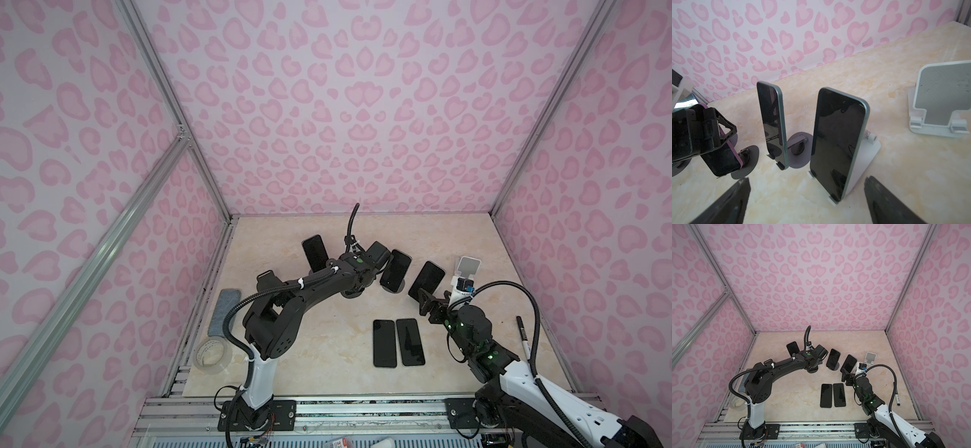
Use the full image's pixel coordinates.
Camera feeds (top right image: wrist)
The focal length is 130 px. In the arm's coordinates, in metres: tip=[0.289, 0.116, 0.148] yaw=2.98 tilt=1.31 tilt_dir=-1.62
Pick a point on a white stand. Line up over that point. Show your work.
White stand: at (867, 156)
Spot straight below the gripper: (842, 218)
Error right in the image ≈ 0.063 m
Error up in the image ≈ 0.075 m
Image right, in the arm's axes = (cos(yaw), sin(yaw)) = (cos(2.98), sin(2.98)) = (-0.987, 0.161)
Image up, in the arm's axes = (-sin(yaw), cos(yaw)) = (-0.161, -0.987)
Move = error right * image right + error up * image up = 0.063 * (-0.987, 0.161) + 0.075 * (-0.161, -0.987) = (-0.074, -0.064) m
New position = tip + move = (0.289, 0.116) + (-0.074, -0.064) = (0.215, 0.052) m
Distance to move = sqrt((-0.074)^2 + (-0.064)^2) = 0.098 m
Lined up already (within 0.02 m)? 0.098 >= 0.02, so no
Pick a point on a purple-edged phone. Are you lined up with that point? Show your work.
Purple-edged phone: at (722, 163)
Spot straight below the gripper: (842, 218)
Error right in the image ≈ -0.220 m
Error up in the image ≈ 0.093 m
Image right, in the arm's axes = (cos(yaw), sin(yaw)) = (cos(2.98), sin(2.98)) = (-0.987, 0.161)
Image up, in the arm's axes = (-sin(yaw), cos(yaw)) = (-0.161, -0.987)
Move = error right * image right + error up * image up = -0.220 * (-0.987, 0.161) + 0.093 * (-0.161, -0.987) = (0.202, -0.127) m
New position = tip + move = (0.289, 0.116) + (0.202, -0.127) = (0.491, -0.011) m
Distance to move = sqrt(0.202^2 + (-0.127)^2) = 0.239 m
Lined up (within 0.02 m)? 0.239 >= 0.02, so no
